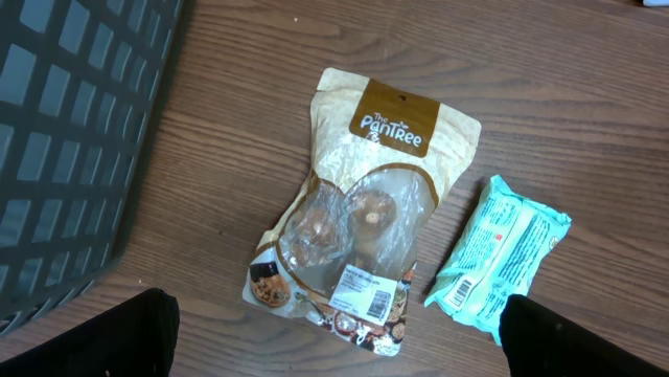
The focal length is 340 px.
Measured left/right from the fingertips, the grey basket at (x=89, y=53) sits 14.1 centimetres to the left.
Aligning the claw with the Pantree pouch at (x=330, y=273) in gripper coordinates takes 0.4 centimetres to the left and 11.3 centimetres down.
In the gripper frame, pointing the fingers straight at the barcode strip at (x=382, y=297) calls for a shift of 3.8 centimetres to the right and 12.9 centimetres down.
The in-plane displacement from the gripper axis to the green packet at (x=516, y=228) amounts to 15.2 centimetres to the right and 8.2 centimetres down.
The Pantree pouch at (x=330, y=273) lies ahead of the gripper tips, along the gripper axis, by 15.0 centimetres.
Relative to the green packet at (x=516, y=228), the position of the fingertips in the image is lower.
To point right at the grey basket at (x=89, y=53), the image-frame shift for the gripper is up.
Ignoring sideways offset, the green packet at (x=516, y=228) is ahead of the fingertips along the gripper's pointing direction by 16.9 centimetres.
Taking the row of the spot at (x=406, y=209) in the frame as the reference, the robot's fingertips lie below it.
